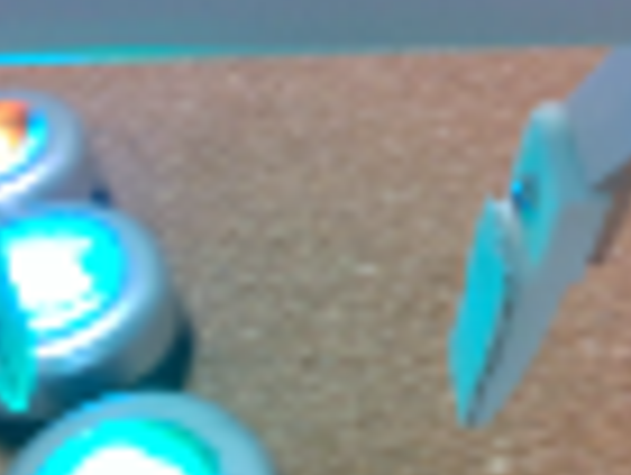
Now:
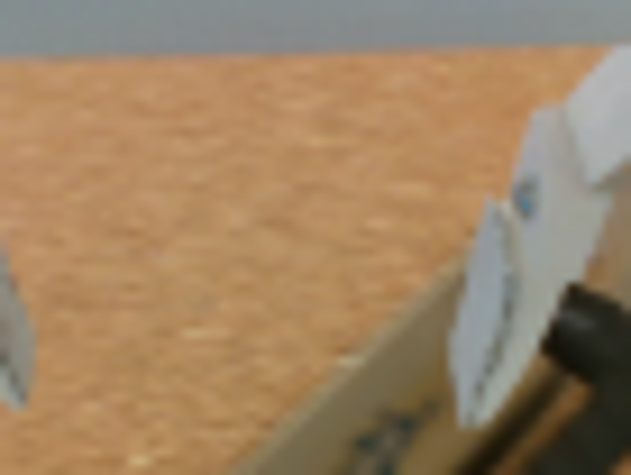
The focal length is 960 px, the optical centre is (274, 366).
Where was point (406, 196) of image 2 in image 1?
out of view
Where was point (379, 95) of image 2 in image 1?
out of view
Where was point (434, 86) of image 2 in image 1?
out of view
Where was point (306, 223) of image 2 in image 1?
out of view
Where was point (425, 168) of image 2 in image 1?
out of view
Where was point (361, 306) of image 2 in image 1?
out of view
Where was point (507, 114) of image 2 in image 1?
out of view
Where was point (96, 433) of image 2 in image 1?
[459, 424]
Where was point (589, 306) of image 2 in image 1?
out of view
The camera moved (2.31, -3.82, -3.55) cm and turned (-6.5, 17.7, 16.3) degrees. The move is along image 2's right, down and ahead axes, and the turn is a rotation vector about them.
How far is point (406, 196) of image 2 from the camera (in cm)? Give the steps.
Same point in image 1: out of view, so can't triangulate
Depth: about 33.9 cm
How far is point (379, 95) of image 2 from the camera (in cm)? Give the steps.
Same point in image 1: out of view, so can't triangulate
Depth: about 36.6 cm
